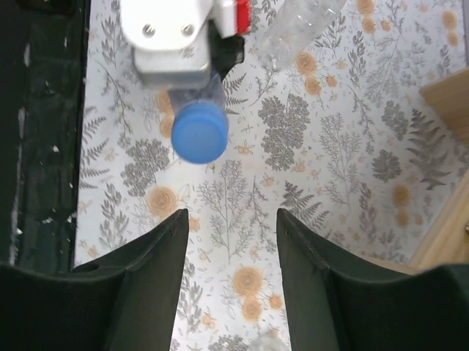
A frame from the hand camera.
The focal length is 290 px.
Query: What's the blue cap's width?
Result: about 3.1 cm
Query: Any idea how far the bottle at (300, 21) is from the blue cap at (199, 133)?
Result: about 27.7 cm
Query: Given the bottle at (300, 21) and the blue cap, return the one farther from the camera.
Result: the bottle
